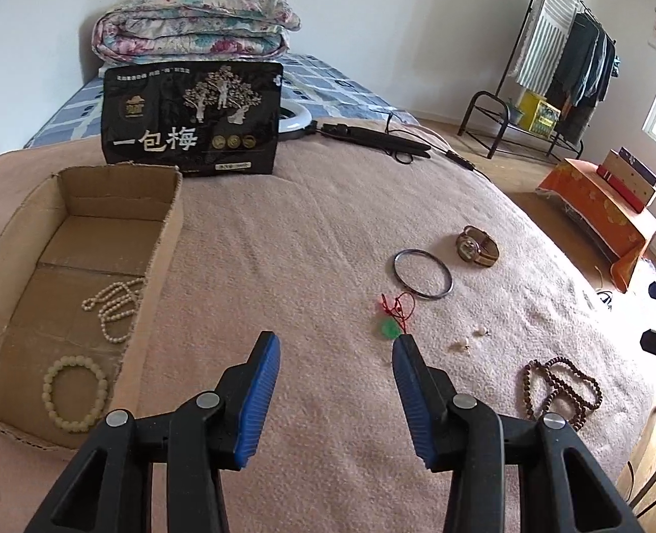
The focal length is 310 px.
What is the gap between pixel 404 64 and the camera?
1604mm

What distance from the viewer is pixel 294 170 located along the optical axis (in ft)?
1.416

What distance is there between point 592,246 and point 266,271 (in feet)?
5.960

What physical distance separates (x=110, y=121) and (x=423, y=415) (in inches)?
16.59

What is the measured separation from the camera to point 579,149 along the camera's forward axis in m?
2.095

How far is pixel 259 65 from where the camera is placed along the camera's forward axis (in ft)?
1.056

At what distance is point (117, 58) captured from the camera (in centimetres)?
68.6

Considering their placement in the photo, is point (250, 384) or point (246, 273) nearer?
point (250, 384)

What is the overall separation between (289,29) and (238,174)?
0.915 metres

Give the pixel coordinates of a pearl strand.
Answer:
[117, 307]

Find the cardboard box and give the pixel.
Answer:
(165, 246)

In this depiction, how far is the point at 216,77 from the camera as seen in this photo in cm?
31.2

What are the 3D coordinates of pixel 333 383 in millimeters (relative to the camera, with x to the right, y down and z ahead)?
(4, 88, 225)

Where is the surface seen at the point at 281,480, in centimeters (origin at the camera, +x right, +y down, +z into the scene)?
(-3.1, 13.8, 16.7)

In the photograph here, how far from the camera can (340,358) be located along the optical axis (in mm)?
240

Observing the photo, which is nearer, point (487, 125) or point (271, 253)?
point (271, 253)

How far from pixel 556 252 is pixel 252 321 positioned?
511 mm

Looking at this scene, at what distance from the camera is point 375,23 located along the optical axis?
53.14 inches
